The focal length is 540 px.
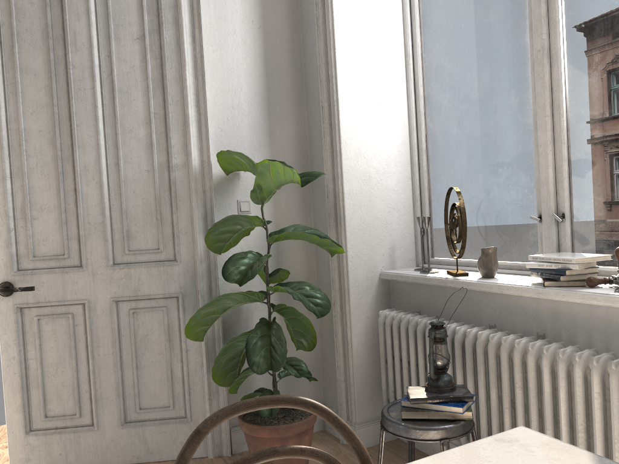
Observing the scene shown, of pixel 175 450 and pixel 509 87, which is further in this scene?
pixel 175 450

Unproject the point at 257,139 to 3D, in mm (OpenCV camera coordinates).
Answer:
(-295, -549, 3020)

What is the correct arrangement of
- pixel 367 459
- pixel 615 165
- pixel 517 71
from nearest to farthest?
pixel 367 459 < pixel 615 165 < pixel 517 71

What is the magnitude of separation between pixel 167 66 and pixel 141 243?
0.95m

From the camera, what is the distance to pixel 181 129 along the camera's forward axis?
9.33ft

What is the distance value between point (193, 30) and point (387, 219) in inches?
57.4

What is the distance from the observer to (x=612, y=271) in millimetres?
2075

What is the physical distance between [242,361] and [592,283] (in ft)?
5.86

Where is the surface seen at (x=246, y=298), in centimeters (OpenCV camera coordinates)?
(-31, 30, 265)

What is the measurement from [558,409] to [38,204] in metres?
2.61

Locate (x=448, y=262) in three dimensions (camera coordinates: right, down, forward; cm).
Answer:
(75, 14, 288)

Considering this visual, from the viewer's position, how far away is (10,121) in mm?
2795

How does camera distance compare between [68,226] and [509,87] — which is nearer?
[509,87]

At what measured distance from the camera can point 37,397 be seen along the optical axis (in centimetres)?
284

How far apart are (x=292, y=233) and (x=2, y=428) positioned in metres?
2.49

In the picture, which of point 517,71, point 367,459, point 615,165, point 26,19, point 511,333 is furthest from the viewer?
point 26,19

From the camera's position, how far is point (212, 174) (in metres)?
2.85

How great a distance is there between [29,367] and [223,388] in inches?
40.3

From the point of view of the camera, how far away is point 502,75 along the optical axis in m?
2.50

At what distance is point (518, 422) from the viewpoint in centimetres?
202

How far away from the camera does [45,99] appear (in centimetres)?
281

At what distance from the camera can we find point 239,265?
2.45 meters

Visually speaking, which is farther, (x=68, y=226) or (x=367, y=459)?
(x=68, y=226)
